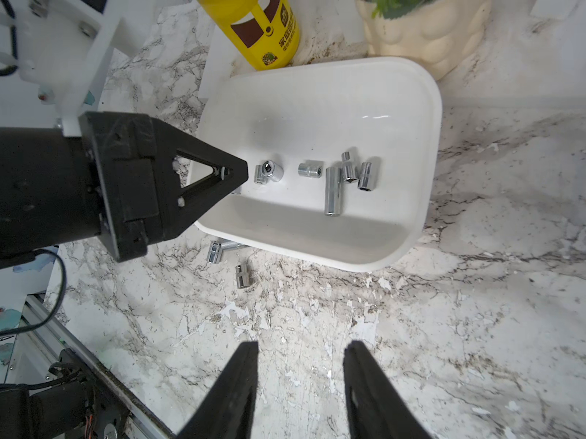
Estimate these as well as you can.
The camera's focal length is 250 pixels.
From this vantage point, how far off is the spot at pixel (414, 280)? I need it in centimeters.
22.8
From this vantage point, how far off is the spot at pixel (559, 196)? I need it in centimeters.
19.2
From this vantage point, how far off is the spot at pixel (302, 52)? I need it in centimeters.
29.7
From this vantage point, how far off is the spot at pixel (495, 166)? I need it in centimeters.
21.2
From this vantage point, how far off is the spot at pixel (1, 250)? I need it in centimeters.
10.2
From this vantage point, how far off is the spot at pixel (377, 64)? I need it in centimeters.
20.0
